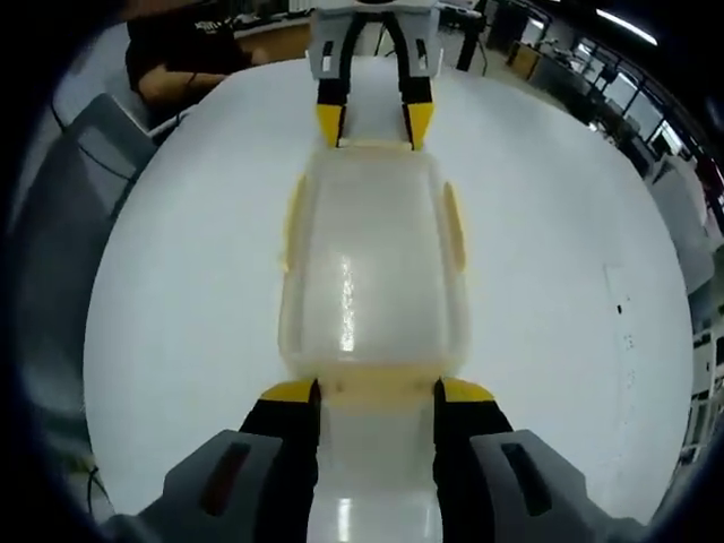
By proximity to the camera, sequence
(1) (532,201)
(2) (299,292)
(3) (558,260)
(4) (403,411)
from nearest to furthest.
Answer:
(4) (403,411)
(2) (299,292)
(3) (558,260)
(1) (532,201)

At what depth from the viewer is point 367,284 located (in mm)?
139

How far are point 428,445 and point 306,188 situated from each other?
194 mm

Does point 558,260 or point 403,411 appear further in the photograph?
point 558,260

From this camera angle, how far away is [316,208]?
0.524 feet

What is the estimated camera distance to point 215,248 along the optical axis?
0.15 meters

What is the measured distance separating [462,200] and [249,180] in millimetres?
182

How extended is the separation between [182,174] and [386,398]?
28.5cm

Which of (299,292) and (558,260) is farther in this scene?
(558,260)

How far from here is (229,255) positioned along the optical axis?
0.494ft

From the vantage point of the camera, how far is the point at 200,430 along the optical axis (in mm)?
103

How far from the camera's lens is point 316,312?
0.436 ft

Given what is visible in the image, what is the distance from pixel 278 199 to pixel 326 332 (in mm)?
110

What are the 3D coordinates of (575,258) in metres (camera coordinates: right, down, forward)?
(0.196, -0.016, 0.168)

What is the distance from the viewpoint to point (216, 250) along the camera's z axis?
5.96 inches

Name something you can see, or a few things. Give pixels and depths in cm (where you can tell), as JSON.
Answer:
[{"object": "grey chair", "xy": [74, 192]}, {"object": "seated person", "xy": [181, 51]}, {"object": "counter", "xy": [192, 317], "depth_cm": 13.2}]

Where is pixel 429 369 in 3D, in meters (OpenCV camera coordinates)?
(0.032, 0.052, 0.124)

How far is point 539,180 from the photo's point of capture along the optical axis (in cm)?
20.5
